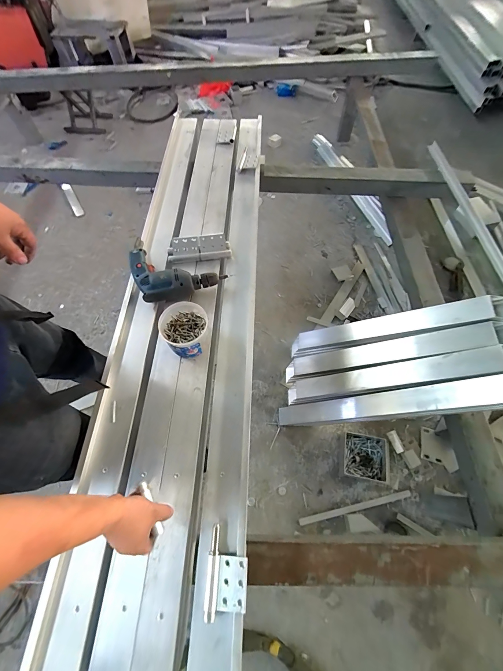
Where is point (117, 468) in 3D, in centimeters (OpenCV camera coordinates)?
(-29.2, 28.9, 61.6)

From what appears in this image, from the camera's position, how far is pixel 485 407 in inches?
29.85

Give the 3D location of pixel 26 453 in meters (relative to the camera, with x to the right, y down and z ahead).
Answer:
(-0.379, 0.197, 0.475)

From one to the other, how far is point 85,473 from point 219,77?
242.0 cm

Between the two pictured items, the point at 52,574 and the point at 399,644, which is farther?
the point at 399,644

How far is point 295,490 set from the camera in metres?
1.081

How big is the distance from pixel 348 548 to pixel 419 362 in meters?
0.560

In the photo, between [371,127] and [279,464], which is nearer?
[279,464]

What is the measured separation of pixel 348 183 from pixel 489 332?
2.763 ft

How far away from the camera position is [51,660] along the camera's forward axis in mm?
480

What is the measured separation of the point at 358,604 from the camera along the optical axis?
93.0cm

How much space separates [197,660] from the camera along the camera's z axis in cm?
46.8

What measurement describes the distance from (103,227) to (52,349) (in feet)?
4.087

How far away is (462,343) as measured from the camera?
2.716 ft

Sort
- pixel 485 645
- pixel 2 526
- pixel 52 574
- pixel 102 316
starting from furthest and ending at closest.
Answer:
pixel 102 316 → pixel 485 645 → pixel 52 574 → pixel 2 526

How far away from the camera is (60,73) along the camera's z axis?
65.39 inches

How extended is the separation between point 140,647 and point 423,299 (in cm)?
122.5

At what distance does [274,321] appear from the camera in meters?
1.419

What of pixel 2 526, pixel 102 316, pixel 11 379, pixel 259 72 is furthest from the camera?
pixel 259 72

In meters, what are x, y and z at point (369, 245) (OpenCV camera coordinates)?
(0.705, -0.536, 1.684)

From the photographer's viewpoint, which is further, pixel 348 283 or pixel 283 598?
pixel 348 283

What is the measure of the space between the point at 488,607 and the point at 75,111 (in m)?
3.435

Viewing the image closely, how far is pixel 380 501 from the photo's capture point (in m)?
1.062
